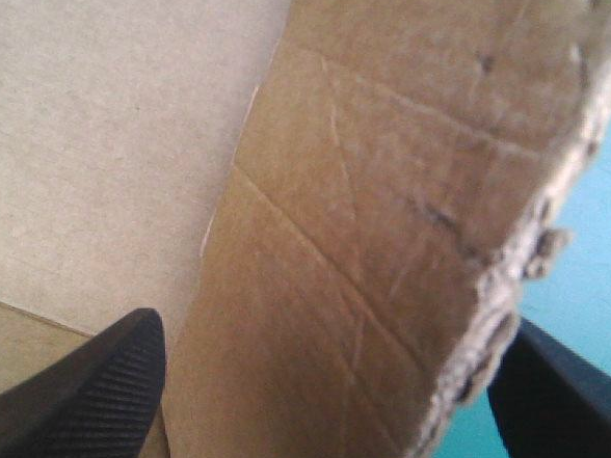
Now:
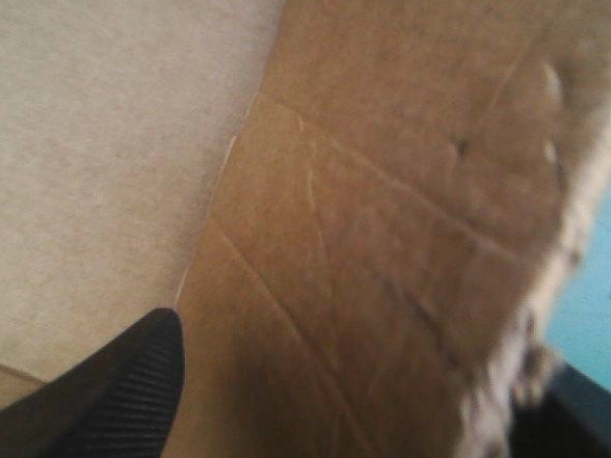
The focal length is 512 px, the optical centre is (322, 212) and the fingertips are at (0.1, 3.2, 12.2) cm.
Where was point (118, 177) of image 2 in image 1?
[138, 129]
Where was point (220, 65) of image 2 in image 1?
[237, 15]
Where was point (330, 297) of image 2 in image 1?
[354, 221]
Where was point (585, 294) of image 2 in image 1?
[594, 245]
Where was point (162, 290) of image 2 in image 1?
[185, 240]
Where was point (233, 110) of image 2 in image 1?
[250, 62]
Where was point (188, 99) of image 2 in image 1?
[205, 50]
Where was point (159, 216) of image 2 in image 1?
[180, 168]
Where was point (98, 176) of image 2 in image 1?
[118, 128]
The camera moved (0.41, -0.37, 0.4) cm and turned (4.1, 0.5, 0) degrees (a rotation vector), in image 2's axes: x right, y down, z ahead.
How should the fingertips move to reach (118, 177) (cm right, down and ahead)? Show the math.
In image 1: (138, 129)
Lens distortion: small
With the camera's turn undone = (138, 129) rotated by (-4.1, -0.5, 0) degrees = (135, 166)
Disparity in x = 135 - 118 = 17 px
Pixels from centre = 135 - 322 = -187 px
Depth = (focal length × move right - pixels from centre × move ahead) / disparity = (512 × 0.41 - (-187) × 0.4) / 17 = (209.92 - (-74.8)) / 17 = 284.72 / 17 = 16.7 cm
Right of the camera = (x - centre x) × depth / focal length = (118 - 322) × 16.7 / 512 = -6.7 cm
Down from the camera = (y - centre y) × depth / focal length = (177 - 212) × 16.7 / 512 = -1.1 cm
Offset = (right, down, depth) - fingertips = (-6.7, -1.1, 16.7) - (0.1, 3.2, 12.2) = (-6.8, -4.3, 4.5) cm
Would the fingertips close on that exact spot? no
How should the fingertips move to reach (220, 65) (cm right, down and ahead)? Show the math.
In image 1: (237, 15)
Lens distortion: small
With the camera's turn undone = (237, 15) rotated by (-4.1, -0.5, 0) degrees = (235, 56)
Disparity in x = 235 - 220 = 15 px
Pixels from centre = 235 - 322 = -87 px
Depth = (focal length × move right - pixels from centre × move ahead) / disparity = (512 × 0.41 - (-87) × 0.4) / 15 = (209.92 - (-34.8)) / 15 = 244.72 / 15 = 16.3 cm
Right of the camera = (x - centre x) × depth / focal length = (220 - 322) × 16.3 / 512 = -3.2 cm
Down from the camera = (y - centre y) × depth / focal length = (65 - 212) × 16.3 / 512 = -4.7 cm
Offset = (right, down, depth) - fingertips = (-3.2, -4.7, 16.3) - (0.1, 3.2, 12.2) = (-3.3, -7.9, 4.1) cm
Would the fingertips close on that exact spot? no
